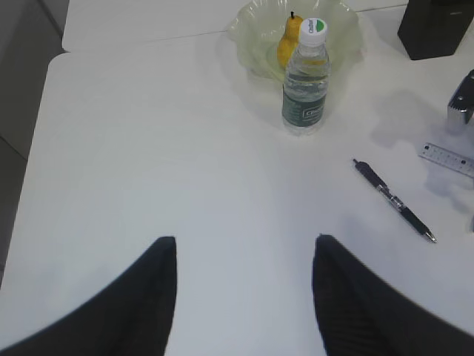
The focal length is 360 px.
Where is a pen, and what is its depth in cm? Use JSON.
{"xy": [363, 167], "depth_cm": 51.0}
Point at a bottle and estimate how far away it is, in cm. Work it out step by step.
Location: (308, 68)
Endpoints: (285, 73), (328, 79)
Size in the image = √((328 − 285)² + (79 − 73)²) = 43 px
Physical size ≈ 5.6 cm
Distance from the camera = focal length × physical size ÷ size in the image = 360 × 5.6 ÷ 43 = 46.9 cm
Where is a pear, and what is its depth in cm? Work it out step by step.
Location: (289, 42)
Endpoints: (280, 65), (298, 16)
Size in the image = √((298 − 280)² + (65 − 16)²) = 52 px
Physical size ≈ 8.0 cm
Distance from the camera = focal length × physical size ÷ size in the image = 360 × 8.0 ÷ 52 = 55.4 cm
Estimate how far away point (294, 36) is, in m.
0.572
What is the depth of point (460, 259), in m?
0.444
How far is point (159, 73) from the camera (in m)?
0.651
